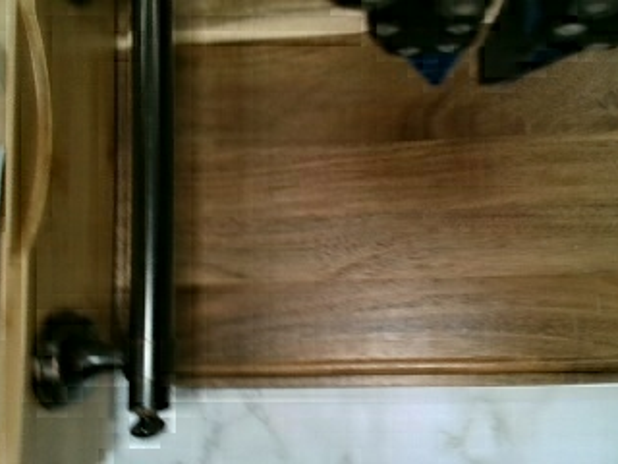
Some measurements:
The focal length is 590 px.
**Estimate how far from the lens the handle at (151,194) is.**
Around 315 millimetres.

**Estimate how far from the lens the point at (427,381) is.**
Around 361 millimetres.

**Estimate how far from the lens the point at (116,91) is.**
Around 391 millimetres.

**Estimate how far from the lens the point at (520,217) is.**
Around 358 millimetres.

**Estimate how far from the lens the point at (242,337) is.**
Around 374 millimetres.

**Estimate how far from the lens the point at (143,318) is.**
Around 309 millimetres.

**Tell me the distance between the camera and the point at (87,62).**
Around 354 millimetres.

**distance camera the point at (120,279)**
Around 383 millimetres.

